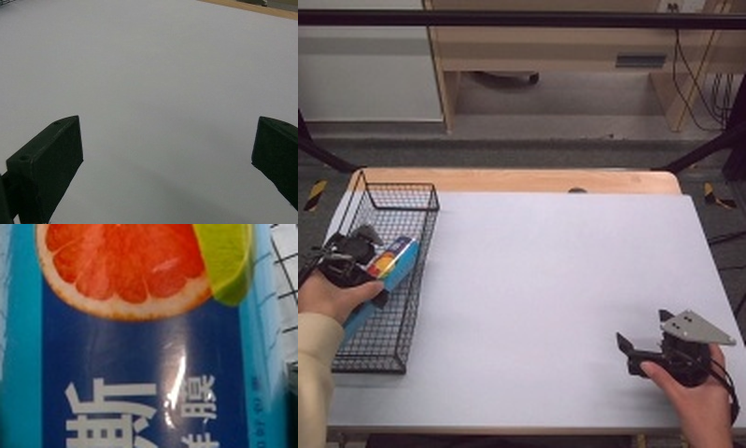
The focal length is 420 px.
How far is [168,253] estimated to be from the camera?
6.0cm

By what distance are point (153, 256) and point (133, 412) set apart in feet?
0.070

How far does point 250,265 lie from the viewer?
63 mm

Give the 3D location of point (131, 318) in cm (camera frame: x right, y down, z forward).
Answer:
(-0.3, -0.2, 5.8)

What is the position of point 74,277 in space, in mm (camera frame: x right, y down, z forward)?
(-11, -8, 60)

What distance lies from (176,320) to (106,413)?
16 mm

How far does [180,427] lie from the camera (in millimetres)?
57

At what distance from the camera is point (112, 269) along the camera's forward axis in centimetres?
5.9

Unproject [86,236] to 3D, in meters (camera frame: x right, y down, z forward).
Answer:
(-0.009, -0.014, 0.060)

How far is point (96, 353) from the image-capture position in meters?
0.058

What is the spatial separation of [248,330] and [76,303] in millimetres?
24

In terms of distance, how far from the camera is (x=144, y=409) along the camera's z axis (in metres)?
0.057

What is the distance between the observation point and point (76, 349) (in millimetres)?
58

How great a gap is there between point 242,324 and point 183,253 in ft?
0.042

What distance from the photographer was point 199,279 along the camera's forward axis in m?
0.060

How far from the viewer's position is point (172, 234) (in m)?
0.060
